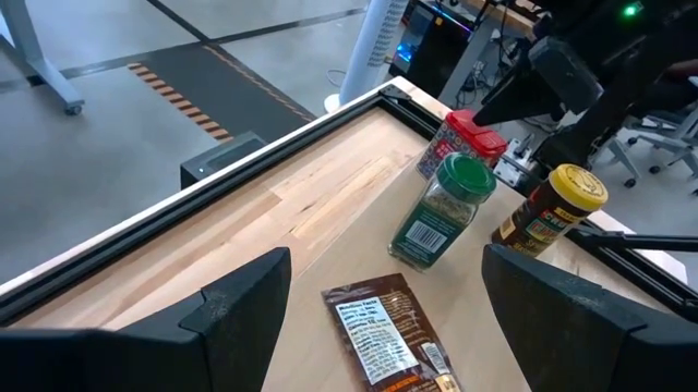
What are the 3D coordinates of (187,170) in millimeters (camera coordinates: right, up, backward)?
(-402, 70, -863)

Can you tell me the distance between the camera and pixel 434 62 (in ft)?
7.833

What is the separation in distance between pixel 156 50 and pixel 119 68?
0.275m

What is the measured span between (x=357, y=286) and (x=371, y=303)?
0.018m

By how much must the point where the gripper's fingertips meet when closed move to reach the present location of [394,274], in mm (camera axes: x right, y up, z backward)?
(28, -49, -206)

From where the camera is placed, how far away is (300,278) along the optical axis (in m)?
0.287

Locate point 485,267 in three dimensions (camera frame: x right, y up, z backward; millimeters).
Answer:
(40, -20, -105)

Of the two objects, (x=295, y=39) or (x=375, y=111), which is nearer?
(x=375, y=111)

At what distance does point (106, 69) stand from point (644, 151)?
14.592 ft

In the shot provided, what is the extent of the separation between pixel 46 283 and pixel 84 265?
0.034 metres

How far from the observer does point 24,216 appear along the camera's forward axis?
117.8 centimetres

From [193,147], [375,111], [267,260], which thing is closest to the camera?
[267,260]

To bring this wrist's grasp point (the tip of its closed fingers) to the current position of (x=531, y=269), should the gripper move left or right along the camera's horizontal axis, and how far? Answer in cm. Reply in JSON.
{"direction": "right", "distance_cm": 3.3}

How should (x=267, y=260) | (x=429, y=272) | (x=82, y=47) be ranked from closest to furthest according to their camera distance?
(x=267, y=260) → (x=429, y=272) → (x=82, y=47)

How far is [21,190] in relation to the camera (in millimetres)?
1232

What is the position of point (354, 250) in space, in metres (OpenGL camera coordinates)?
(0.003, -0.047, -0.322)

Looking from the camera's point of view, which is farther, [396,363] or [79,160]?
[79,160]

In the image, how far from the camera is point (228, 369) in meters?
0.067

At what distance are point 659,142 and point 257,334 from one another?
4.502 metres

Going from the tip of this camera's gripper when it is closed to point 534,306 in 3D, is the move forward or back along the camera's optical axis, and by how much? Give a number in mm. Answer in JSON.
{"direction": "back", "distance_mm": 30}

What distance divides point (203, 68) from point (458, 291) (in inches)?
84.04

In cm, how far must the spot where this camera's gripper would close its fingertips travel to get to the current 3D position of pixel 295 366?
17.0

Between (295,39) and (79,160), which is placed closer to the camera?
(79,160)

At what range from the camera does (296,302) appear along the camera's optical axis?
272 millimetres

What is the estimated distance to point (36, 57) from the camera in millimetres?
1564

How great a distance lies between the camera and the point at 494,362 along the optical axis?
0.290m

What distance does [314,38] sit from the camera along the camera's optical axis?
276.9 cm
